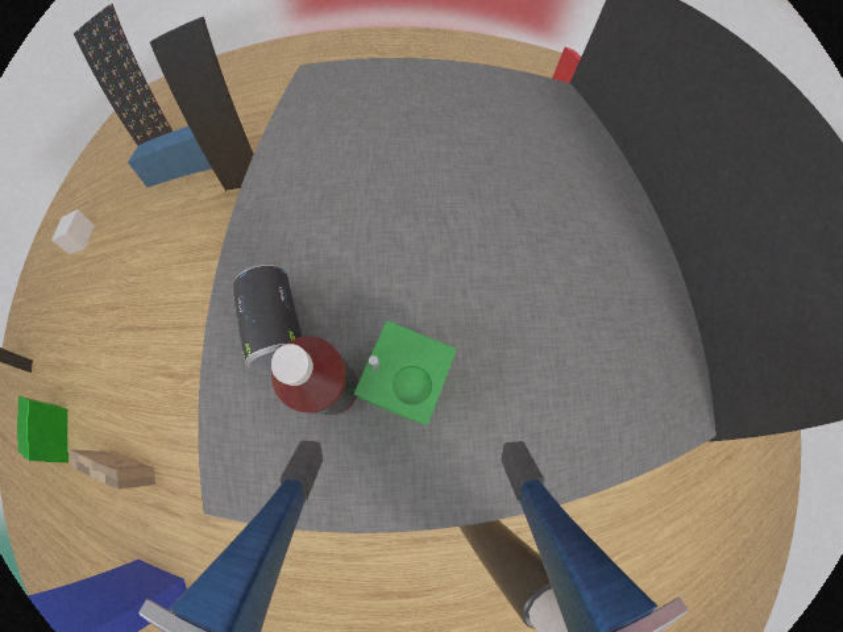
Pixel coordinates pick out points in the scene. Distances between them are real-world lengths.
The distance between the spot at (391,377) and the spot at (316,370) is 77 mm.
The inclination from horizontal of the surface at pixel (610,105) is 90 deg.
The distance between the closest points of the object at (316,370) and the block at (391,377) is 8 mm.
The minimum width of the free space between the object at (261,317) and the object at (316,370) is 10 mm.
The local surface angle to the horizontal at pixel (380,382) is 0 deg.
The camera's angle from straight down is 20 deg.
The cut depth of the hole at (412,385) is 8 mm.
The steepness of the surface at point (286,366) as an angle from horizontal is 0 deg.
